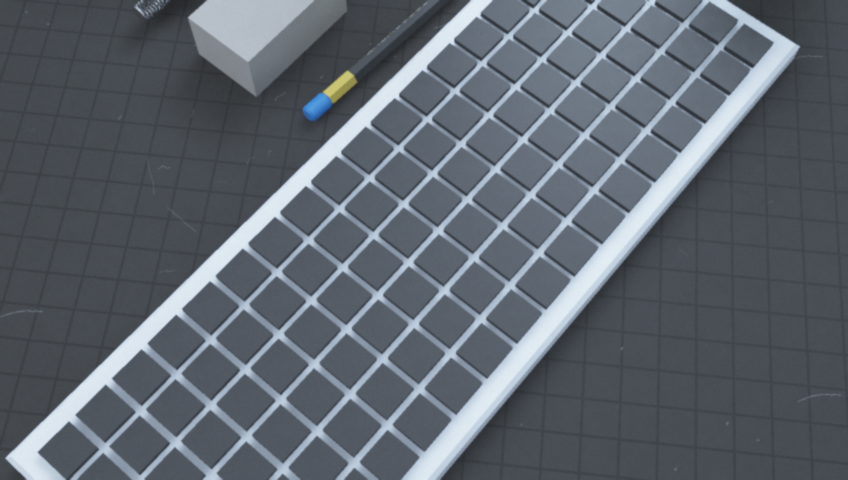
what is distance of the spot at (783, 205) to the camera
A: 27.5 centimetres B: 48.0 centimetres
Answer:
B
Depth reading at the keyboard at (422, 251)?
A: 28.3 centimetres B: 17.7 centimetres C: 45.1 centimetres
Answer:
C
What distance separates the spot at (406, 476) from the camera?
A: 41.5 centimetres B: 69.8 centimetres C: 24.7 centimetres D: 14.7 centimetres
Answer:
A
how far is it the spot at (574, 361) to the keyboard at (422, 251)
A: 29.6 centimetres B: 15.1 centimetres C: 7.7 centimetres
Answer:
C
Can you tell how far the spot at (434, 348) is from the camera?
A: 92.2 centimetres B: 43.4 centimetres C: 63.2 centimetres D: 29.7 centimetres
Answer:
B
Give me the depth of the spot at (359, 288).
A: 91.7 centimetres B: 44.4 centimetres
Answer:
B
